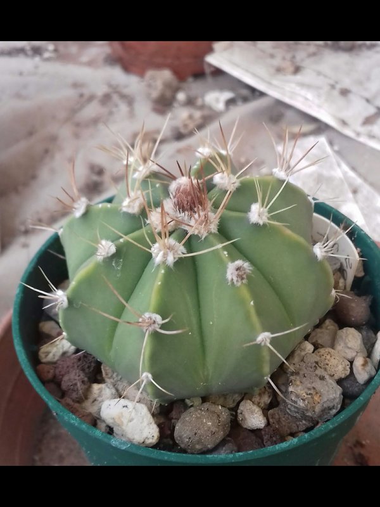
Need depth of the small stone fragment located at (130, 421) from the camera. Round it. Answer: Maybe 21 cm.
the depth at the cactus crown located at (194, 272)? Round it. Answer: The depth is 20 cm.
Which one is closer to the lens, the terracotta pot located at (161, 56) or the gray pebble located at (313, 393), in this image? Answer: The gray pebble is nearer the lens.
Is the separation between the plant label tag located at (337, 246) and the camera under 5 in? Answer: no
